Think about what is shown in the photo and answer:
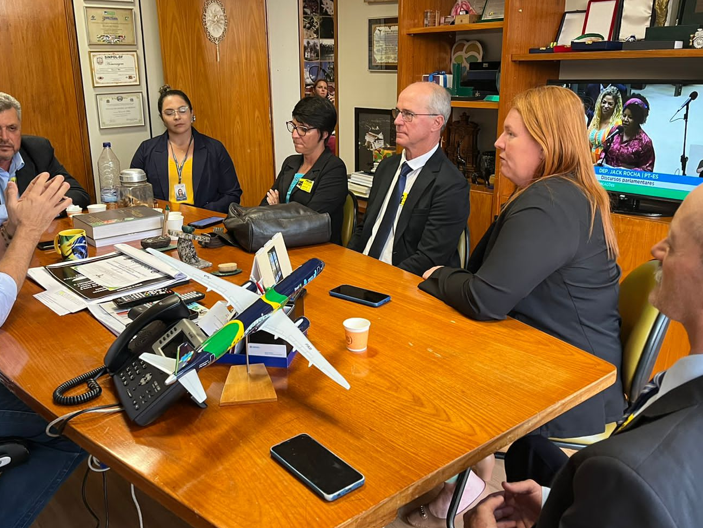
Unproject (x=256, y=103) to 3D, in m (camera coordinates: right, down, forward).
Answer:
(-0.77, -1.30, 5.03)

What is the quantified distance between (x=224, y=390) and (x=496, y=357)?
620 mm

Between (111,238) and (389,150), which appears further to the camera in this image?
(389,150)

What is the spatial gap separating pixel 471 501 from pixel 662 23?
7.59ft

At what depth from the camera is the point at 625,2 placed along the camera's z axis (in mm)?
3063

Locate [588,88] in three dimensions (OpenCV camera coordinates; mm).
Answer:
(1174, -872, 3156)

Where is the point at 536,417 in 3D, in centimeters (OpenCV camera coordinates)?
(35, 29, 121)

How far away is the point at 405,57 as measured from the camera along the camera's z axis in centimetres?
381

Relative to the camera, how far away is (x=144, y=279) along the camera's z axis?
188 cm

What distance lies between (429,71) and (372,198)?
152cm

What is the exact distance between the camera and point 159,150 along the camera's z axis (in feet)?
11.9

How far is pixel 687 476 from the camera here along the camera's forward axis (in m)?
0.73

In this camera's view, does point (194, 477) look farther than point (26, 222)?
No

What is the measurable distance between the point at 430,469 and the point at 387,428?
0.14m

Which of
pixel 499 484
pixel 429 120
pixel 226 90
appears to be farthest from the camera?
pixel 226 90

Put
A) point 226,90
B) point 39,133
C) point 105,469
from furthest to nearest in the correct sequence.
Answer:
point 226,90, point 39,133, point 105,469

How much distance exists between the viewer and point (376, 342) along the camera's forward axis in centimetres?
151

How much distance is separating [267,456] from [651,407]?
23.8 inches

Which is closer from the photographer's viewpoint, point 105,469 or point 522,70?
point 105,469

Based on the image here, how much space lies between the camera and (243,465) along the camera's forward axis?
3.43 ft

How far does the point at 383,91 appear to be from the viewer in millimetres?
4367

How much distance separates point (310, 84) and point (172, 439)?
5.98 m

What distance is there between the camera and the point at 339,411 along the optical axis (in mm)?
1210
